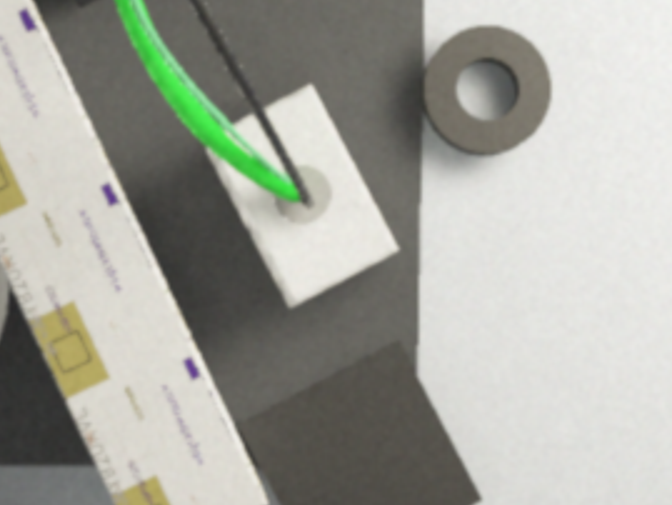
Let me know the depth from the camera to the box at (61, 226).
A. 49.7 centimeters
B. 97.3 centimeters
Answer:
B. 97.3 centimeters
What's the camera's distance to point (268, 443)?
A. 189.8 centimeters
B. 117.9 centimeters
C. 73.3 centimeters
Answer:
B. 117.9 centimeters
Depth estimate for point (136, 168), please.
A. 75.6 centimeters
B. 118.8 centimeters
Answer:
B. 118.8 centimeters
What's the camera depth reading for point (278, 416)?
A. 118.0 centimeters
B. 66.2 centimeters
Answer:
A. 118.0 centimeters
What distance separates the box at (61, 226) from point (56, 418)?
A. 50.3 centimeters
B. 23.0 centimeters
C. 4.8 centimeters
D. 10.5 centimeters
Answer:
B. 23.0 centimeters
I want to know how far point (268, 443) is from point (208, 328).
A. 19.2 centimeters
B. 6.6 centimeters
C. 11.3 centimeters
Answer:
B. 6.6 centimeters
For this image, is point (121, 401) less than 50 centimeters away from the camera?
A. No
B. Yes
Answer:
A. No
